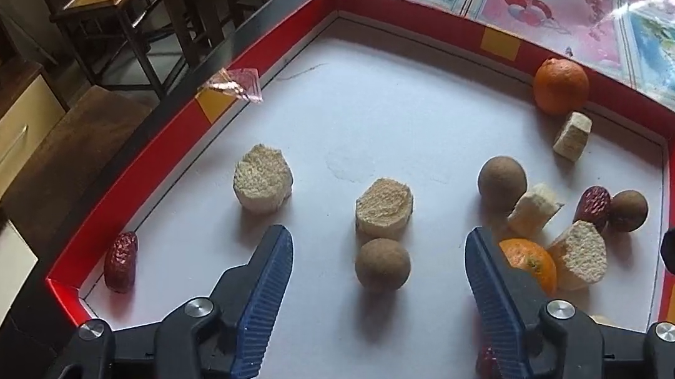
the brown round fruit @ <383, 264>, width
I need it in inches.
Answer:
I'd estimate 0.8 in.
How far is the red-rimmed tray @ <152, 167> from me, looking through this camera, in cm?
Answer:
Looks like 17.0 cm.
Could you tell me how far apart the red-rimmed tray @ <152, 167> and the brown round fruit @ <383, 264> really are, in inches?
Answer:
That's roughly 4.9 in.
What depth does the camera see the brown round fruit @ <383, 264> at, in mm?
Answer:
Its depth is about 140 mm.
